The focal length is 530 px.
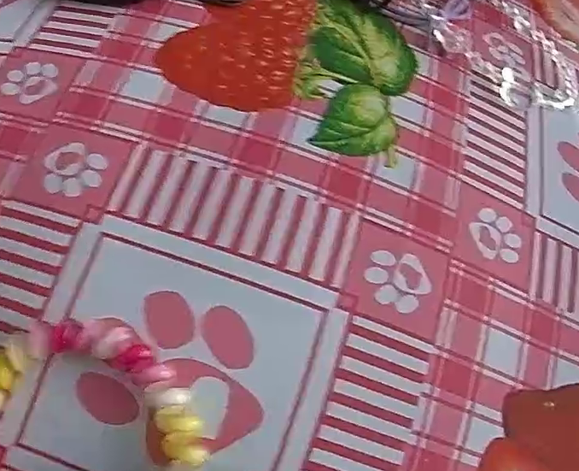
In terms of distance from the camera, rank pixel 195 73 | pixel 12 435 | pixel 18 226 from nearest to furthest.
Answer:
pixel 12 435 < pixel 18 226 < pixel 195 73

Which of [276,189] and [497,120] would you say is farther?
[497,120]

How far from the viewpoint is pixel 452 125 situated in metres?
0.18

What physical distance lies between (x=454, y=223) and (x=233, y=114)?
7.5 centimetres

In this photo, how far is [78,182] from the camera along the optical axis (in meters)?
0.14

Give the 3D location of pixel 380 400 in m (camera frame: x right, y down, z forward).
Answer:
(0.025, 0.042, 0.134)

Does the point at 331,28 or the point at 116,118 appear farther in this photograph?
the point at 331,28

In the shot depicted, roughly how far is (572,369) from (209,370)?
0.375 ft

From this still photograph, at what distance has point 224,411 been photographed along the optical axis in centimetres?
12.5

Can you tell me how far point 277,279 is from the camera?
0.465ft

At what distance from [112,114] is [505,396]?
14.5 cm

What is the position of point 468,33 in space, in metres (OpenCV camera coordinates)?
(0.076, -0.086, 0.199)

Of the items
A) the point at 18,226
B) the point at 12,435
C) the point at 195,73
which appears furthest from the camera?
the point at 195,73

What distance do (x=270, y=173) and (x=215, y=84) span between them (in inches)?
1.48

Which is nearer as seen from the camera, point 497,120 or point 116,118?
point 116,118

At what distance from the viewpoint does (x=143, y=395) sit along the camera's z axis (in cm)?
12.3

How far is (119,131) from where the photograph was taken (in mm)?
153

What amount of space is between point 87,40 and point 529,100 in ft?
0.54

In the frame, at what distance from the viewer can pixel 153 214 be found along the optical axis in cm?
14.4

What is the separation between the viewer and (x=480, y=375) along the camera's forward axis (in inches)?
5.57

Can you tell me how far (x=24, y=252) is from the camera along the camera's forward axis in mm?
133

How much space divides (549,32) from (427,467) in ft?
0.67

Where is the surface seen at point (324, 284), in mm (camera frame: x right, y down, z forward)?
(9, 13, 144)
